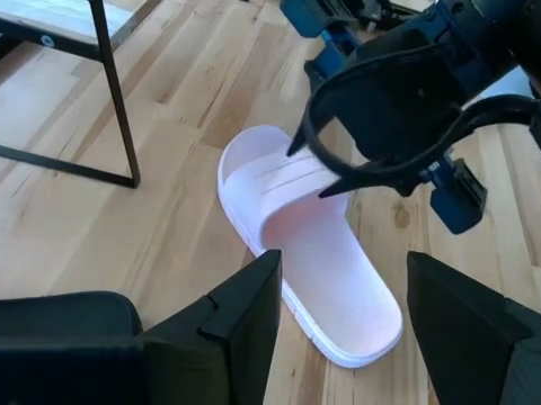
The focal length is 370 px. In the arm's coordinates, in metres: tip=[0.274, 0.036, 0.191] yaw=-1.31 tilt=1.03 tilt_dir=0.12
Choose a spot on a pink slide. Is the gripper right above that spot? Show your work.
Pink slide: at (340, 302)
Going straight down, the gripper lands at: (270, 398)
Offset right in the image ≈ 0.055 m
Offset up in the image ≈ 0.077 m
Image right, in the arm's axes = (cos(yaw), sin(yaw)) = (cos(-1.31), sin(-1.31)) = (0.258, -0.966)
Image up, in the arm's axes = (-sin(yaw), cos(yaw)) = (0.966, 0.258)
Move = offset right × image right + offset up × image up = 0.055 × (0.258, -0.966) + 0.077 × (0.966, 0.258) = (0.089, -0.033) m
Goal = tip + move = (0.274, 0.036) + (0.089, -0.033) = (0.363, 0.003) m
Distance to move = √(0.089² + (-0.033)²) = 0.095 m
Lined up (within 0.02 m)? 0.095 ≥ 0.02, so no
